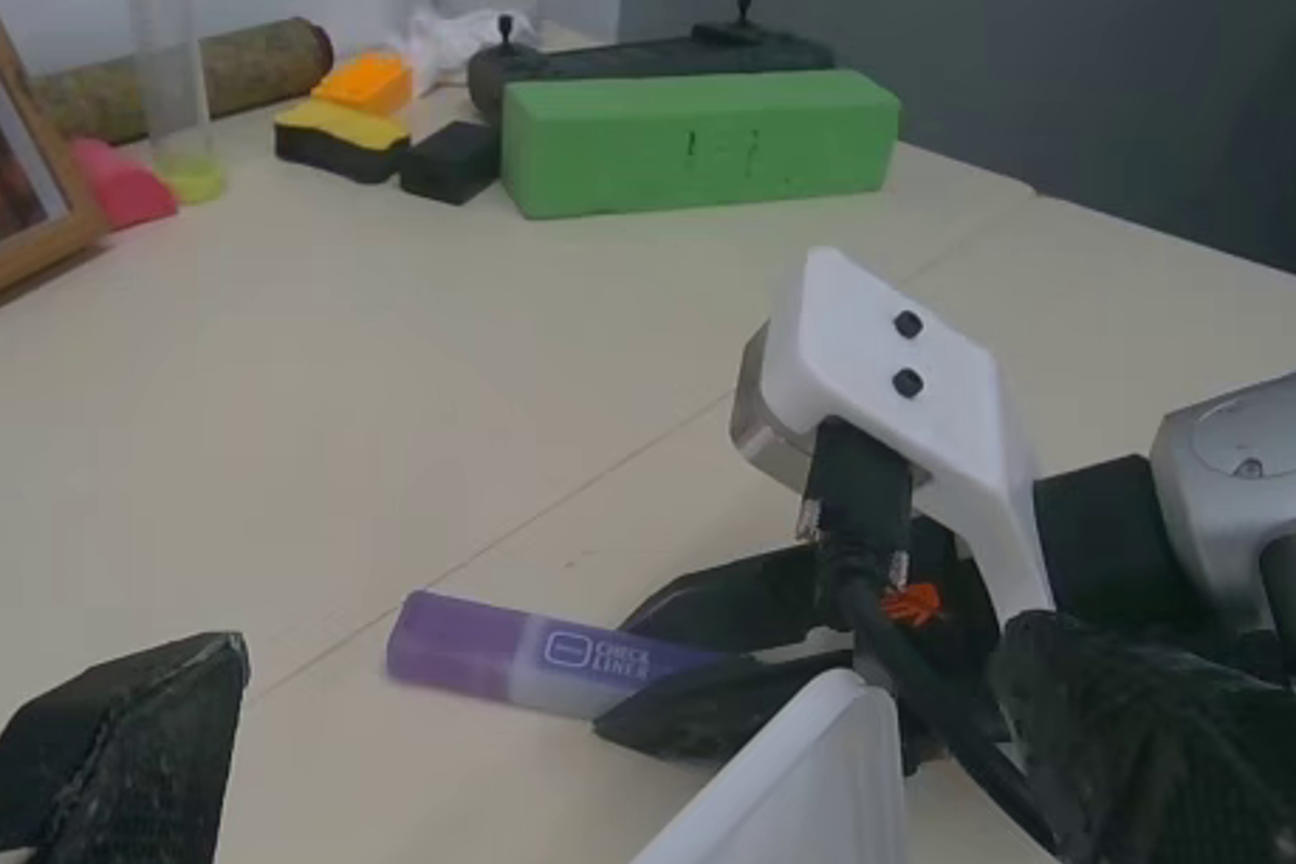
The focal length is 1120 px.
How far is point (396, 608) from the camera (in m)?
0.325
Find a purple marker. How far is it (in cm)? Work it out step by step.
Position in the image: (453, 645)
Edges: (394, 632), (648, 685)
Size in pixels = sqrt((648 - 394)^2 + (685 - 632)^2) = 259 px
Physical size: about 7.1 cm
Depth = focal length * physical size / size in pixels = 1120 * 7.1 / 259 = 30.7 cm
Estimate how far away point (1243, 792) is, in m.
0.068
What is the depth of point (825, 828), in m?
0.184
